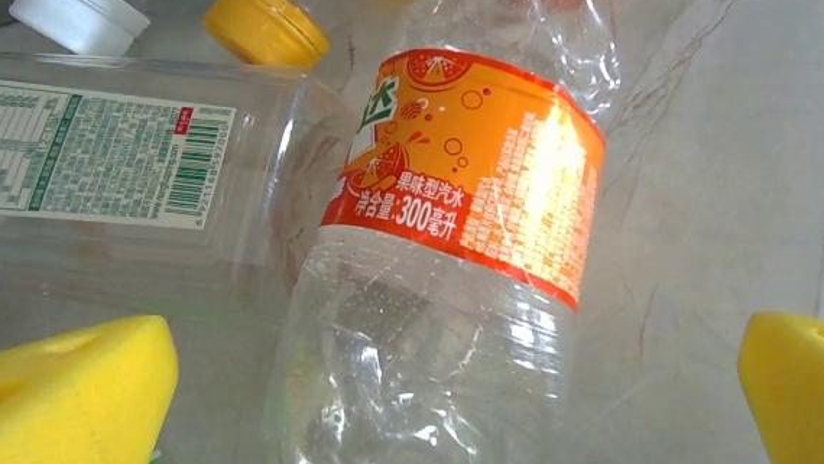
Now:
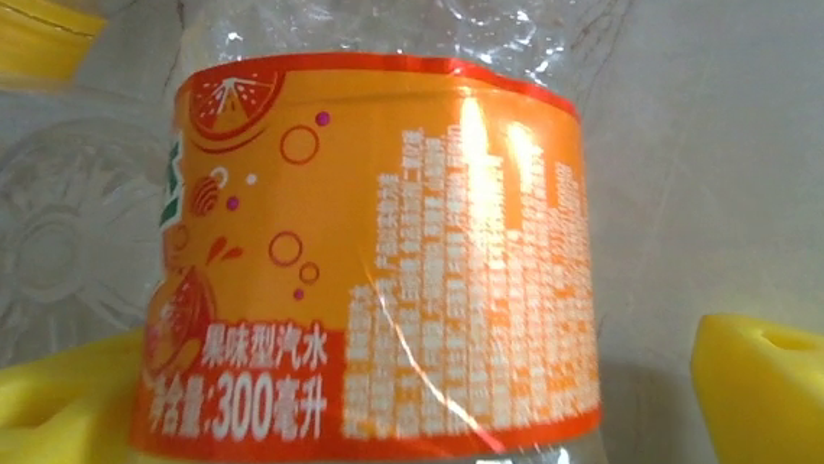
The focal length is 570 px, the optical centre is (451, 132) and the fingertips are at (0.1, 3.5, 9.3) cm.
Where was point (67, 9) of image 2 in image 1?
[318, 32]
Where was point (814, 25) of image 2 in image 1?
[796, 107]
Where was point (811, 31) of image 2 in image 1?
[794, 110]
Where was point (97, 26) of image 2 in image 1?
[326, 48]
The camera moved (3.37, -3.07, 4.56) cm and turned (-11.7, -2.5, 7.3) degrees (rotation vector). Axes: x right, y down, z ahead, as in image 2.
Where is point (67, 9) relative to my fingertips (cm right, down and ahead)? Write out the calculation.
Match in image 1: (318, 32)
Lens distortion: small
Without the rotation = (318, 32) rotated by (11.7, 2.5, -7.3) degrees = (318, -75)
Disparity in x = 318 − 67 = 251 px
Pixels from centre = 318 − 451 = -133 px
Depth = (focal length × move right − pixels from centre × move ahead) ÷ disparity = (570 × 3.37 − (-133) × 4.56) ÷ 251 = (1920.9 − (-606.48)) ÷ 251 = 2527.38 ÷ 251 = 10.1 cm
Right of the camera = (x − centre x) × depth ÷ focal length = (67 − 451) × 10.1 ÷ 570 = -6.8 cm
Down from the camera = (y − centre y) × depth ÷ focal length = (9 − 132) × 10.1 ÷ 570 = -2.2 cm
Offset = (right, down, depth) − fingertips = (-6.8, -2.2, 10.1) − (0.1, 3.5, 9.3) = (-6.9, -5.7, 0.8) cm
If I closed now, would that point be between the fingertips? no
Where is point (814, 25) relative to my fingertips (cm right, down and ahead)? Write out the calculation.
Match in image 1: (796, 107)
Lens distortion: small
Without the rotation = (796, 107) rotated by (11.7, 2.5, -7.3) degrees = (831, -64)
Disparity in y = -64 − 25 = -89 px
Pixels from centre = -64 − 132 = -196 px
Depth = (focal length × move down − pixels from centre × move ahead) ÷ disparity = (570 × (-3.07) − (-196) × 4.56) ÷ (-89) = (-1749.9 − (-893.76)) ÷ (-89) = -856.14 ÷ (-89) = 9.6 cm
Right of the camera = (x − centre x) × depth ÷ focal length = (814 − 451) × 9.6 ÷ 570 = 6.1 cm
Down from the camera = (y − centre y) × depth ÷ focal length = (25 − 132) × 9.6 ÷ 570 = -1.8 cm
Offset = (right, down, depth) − fingertips = (6.1, -1.8, 9.6) − (0.1, 3.5, 9.3) = (6.0, -5.3, 0.3) cm
If I closed now, would that point be between the fingertips? no
